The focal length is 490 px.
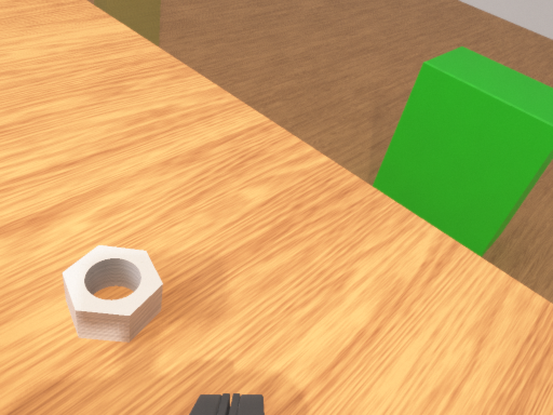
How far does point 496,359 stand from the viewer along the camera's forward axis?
0.255 metres

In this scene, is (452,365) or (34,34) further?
(34,34)

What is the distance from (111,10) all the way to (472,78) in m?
1.220

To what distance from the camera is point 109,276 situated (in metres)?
0.237

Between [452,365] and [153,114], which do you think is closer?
[452,365]

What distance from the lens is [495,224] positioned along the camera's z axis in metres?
1.492

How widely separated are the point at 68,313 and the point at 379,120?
2177 millimetres

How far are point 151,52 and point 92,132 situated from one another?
0.140m

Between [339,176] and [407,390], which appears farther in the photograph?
[339,176]

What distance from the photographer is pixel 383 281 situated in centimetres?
28.2

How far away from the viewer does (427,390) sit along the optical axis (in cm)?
23.3

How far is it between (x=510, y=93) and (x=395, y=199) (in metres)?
0.499

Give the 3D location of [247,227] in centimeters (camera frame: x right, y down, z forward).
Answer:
(-1.7, 1.2, 29.4)

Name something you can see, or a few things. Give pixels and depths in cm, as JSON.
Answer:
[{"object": "nut", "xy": [107, 275], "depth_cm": 23.6}]

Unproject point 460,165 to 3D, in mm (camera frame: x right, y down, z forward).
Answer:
(564, -127, 1493)

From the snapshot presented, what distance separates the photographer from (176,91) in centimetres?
39.8

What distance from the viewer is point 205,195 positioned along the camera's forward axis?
308 mm

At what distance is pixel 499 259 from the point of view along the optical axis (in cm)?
168.0
